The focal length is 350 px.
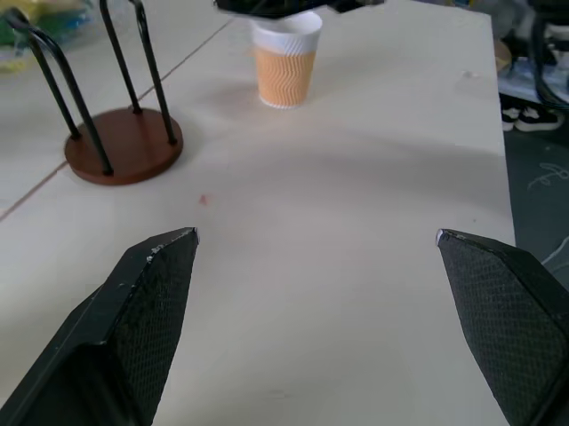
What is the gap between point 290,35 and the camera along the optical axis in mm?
330

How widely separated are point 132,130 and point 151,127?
1.8cm

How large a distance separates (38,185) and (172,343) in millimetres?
299

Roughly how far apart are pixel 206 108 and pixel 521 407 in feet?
1.260

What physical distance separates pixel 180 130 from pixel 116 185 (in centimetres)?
8.6

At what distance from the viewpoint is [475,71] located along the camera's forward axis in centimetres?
48.8

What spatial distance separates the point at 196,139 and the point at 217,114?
0.049 metres

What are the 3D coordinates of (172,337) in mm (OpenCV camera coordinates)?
(-26, 29, 81)

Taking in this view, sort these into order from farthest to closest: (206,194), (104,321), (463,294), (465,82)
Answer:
1. (465,82)
2. (206,194)
3. (463,294)
4. (104,321)

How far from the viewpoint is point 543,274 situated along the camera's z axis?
0.229 ft

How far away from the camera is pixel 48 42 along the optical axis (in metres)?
0.254

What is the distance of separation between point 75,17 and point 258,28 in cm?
25.7

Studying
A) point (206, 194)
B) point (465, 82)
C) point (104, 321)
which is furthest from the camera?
point (465, 82)

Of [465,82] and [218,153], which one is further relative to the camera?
[465,82]

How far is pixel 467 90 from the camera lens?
1.486ft

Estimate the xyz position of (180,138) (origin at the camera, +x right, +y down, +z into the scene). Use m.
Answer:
(-0.103, -0.076, 0.346)

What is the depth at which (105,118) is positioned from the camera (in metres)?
0.358

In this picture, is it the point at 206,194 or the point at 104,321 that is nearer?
the point at 104,321

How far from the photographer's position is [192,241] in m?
0.100

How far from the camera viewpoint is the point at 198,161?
13.19 inches

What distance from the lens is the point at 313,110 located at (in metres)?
0.401

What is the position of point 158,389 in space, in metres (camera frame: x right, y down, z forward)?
(-0.026, 0.037, 0.073)
